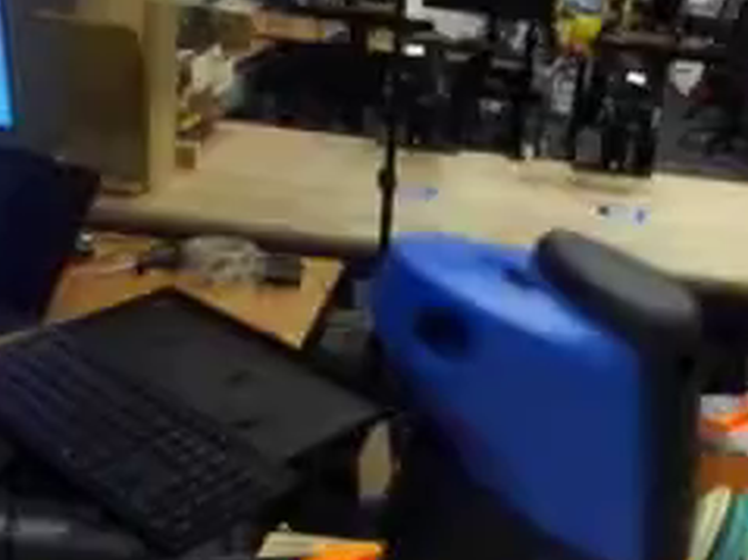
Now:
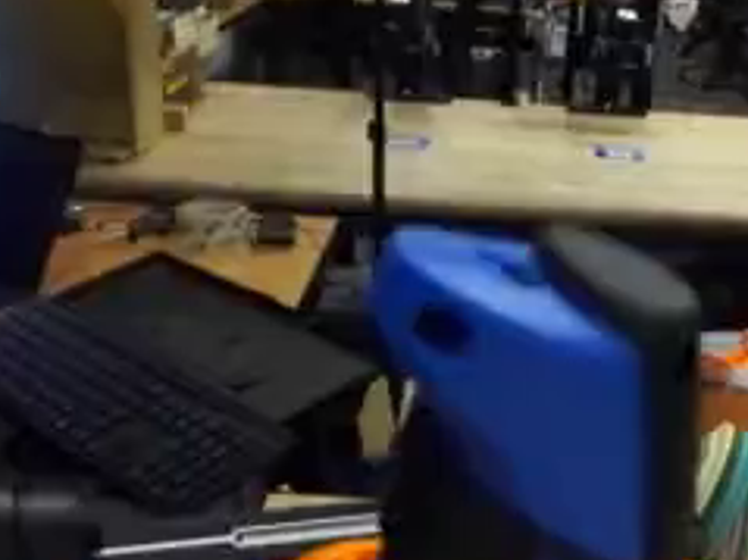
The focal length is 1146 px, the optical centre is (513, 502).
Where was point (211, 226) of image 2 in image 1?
[219, 263]
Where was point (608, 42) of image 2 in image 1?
[617, 103]
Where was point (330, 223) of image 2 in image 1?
[336, 267]
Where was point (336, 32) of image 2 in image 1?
[349, 79]
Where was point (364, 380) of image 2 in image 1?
[364, 424]
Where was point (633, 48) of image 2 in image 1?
[640, 110]
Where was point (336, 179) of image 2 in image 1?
[344, 223]
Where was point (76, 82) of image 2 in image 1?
[93, 116]
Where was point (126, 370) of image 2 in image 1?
[131, 402]
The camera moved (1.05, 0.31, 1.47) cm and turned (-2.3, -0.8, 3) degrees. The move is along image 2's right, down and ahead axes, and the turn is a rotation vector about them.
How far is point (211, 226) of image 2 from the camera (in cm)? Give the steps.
Match in image 1: (219, 263)
Lens distortion: small
With the camera's turn undone = (219, 263) rotated by (2.3, 0.8, -3) degrees = (220, 231)
Disparity in x = 220 − 211 = 9 px, too small to triangulate
Estimated depth ≈ 174.9 cm
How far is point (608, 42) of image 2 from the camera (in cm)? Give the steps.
Match in image 1: (617, 103)
Lens distortion: small
With the camera's turn undone = (617, 103) rotated by (2.3, 0.8, -3) degrees = (612, 45)
Disparity in x = 612 − 608 = 4 px, too small to triangulate
Estimated depth ≈ 252.2 cm
